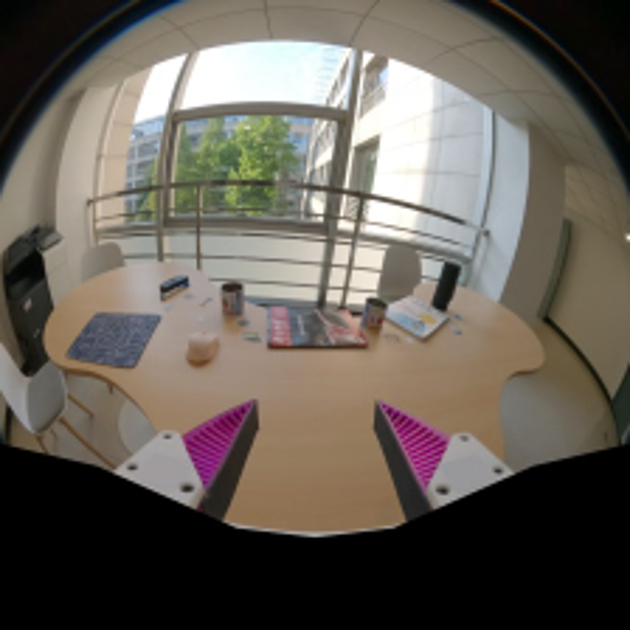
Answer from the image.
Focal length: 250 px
Query: What is the Euclidean distance between pixel (338, 215) and pixel (350, 198)? (Unit: mm) Leave out the unit.
Result: 173
Query: Any dark mouse mat in view? Yes or no?
Result: Yes.
Query: Locate the round wooden table and estimate the distance from the camera (mm).
Result: (310, 395), 502 millimetres
Query: Where in the image do you see a colourful magazine, and how far from the camera (in mm)?
Result: (316, 327), 725 millimetres
